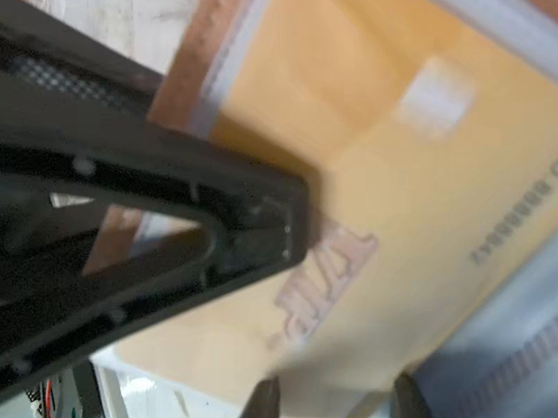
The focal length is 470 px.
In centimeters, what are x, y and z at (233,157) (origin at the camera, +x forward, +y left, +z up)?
(7.0, 0.6, 0.8)

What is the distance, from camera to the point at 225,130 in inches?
2.89

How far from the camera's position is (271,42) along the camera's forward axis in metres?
0.065

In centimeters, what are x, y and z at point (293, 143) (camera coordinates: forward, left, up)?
(7.2, -0.3, 1.0)

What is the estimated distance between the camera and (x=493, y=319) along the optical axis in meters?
0.082

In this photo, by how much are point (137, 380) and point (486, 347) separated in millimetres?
195

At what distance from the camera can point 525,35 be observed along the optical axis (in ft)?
0.186

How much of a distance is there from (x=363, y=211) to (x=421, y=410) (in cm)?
3.6

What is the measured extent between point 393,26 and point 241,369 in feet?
0.228

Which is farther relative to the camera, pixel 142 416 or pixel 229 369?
pixel 142 416

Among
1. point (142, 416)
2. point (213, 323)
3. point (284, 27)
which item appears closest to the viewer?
point (284, 27)

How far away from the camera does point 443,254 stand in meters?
0.076

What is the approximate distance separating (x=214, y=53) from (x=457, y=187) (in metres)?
0.041

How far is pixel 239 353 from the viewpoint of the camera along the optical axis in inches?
3.84

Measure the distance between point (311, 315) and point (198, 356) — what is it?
26 millimetres

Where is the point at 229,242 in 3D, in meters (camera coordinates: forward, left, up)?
(0.074, 0.007, -0.004)

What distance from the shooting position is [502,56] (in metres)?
0.058

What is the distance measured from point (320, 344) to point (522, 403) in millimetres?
36

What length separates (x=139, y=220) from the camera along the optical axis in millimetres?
82

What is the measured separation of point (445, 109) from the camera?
6.4 centimetres

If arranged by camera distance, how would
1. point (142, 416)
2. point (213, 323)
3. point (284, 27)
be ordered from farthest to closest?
point (142, 416), point (213, 323), point (284, 27)

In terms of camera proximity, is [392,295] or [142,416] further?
[142,416]
